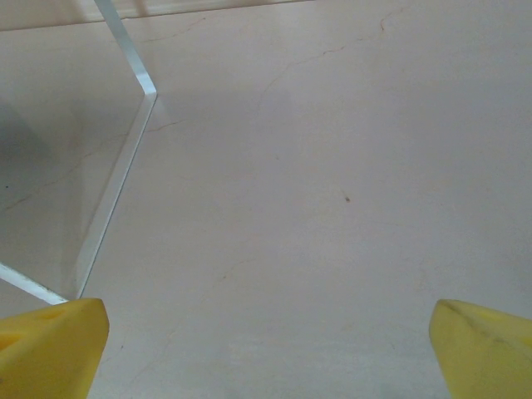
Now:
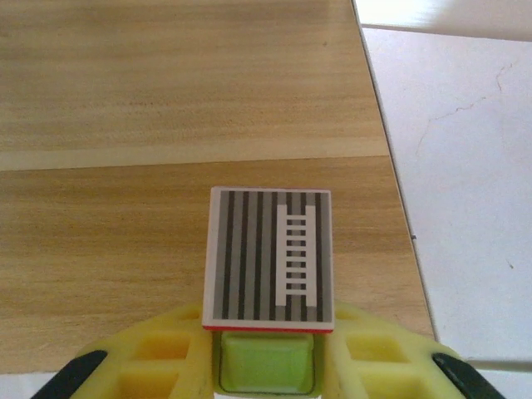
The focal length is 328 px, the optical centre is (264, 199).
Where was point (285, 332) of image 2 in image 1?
moved
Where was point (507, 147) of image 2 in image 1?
[377, 77]
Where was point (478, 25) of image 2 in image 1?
out of view
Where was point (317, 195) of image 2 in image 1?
out of view
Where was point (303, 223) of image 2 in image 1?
out of view
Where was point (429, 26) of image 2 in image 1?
out of view
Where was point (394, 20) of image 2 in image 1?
out of view
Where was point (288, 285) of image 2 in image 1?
out of view
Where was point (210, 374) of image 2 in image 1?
on the gripper
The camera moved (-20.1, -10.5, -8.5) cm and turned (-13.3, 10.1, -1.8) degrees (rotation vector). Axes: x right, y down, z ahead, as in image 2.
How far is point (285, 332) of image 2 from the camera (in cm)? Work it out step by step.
Same point in image 1: it moved, so can't triangulate
Depth ≈ 7.0 cm
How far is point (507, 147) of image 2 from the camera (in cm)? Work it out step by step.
Same point in image 1: (377, 77)
Lens distortion: small
Corrected for the turn = (377, 77) rotated by (13.3, -10.1, 1.8) degrees = (330, -8)
Disparity in x = 330 − 507 = -177 px
Pixels from centre = 330 − 264 = 66 px
Depth = (focal length × move right − pixels from centre × move ahead) / disparity = (328 × (-20.1) − 66 × (-8.5)) / (-177) = (-6592.8 − (-561)) / (-177) = -6031.8 / (-177) = 34.1 cm
